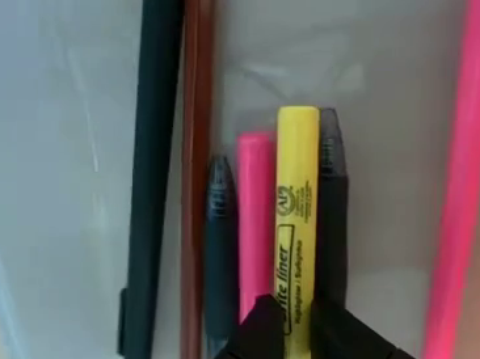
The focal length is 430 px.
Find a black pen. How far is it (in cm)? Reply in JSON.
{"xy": [223, 219], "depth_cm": 12.3}
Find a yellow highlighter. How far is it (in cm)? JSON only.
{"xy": [298, 117], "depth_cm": 10.0}
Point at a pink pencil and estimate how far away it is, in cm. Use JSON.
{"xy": [441, 321], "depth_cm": 11.5}
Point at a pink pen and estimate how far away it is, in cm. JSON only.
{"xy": [255, 144], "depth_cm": 11.0}
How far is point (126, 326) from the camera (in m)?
0.152
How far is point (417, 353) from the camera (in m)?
0.124
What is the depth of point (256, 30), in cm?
10.3
